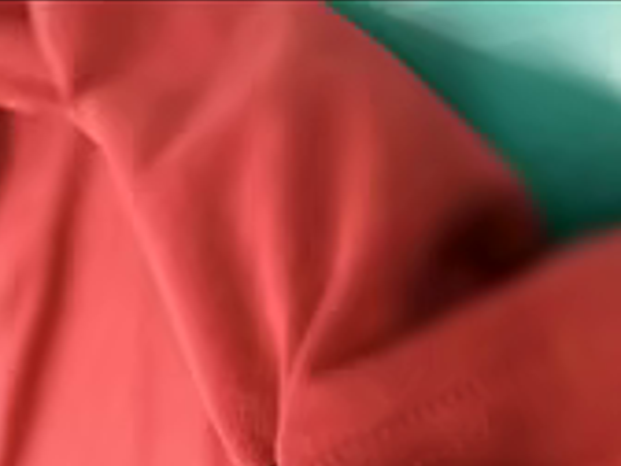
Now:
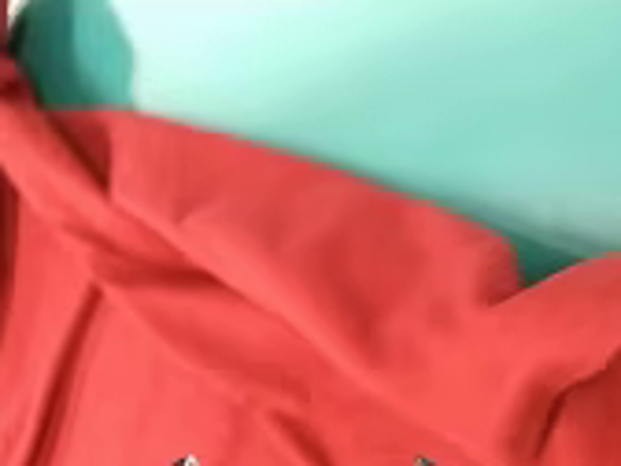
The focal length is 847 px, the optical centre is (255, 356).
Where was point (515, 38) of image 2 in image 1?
out of view
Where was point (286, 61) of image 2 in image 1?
out of view
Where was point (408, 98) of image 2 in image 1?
out of view
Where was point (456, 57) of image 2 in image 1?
out of view
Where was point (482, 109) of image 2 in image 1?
out of view
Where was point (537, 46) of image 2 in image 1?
out of view
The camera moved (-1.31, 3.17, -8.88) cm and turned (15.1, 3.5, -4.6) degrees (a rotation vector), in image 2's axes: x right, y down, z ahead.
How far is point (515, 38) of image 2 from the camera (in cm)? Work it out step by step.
Match in image 1: out of view, so can't triangulate
Depth by eye: about 34.7 cm
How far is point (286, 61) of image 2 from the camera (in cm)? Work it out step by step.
Match in image 1: out of view, so can't triangulate
Depth by eye: about 42.5 cm
